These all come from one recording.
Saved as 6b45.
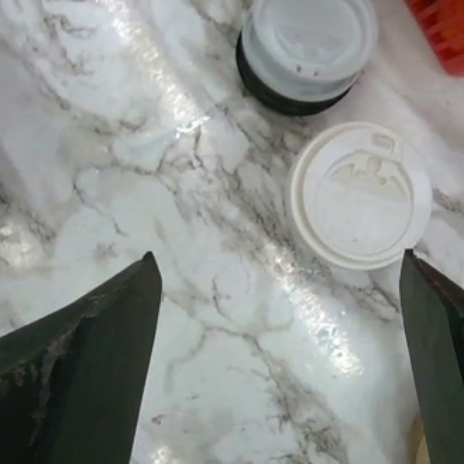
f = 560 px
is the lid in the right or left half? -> Right.
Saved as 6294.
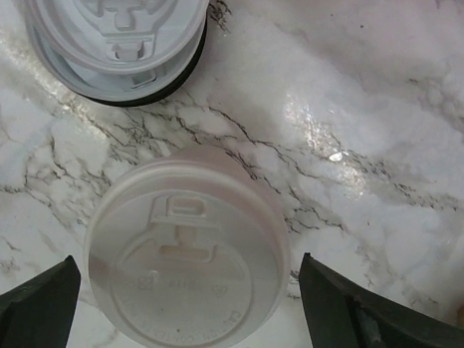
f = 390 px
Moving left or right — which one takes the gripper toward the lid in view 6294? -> Left.
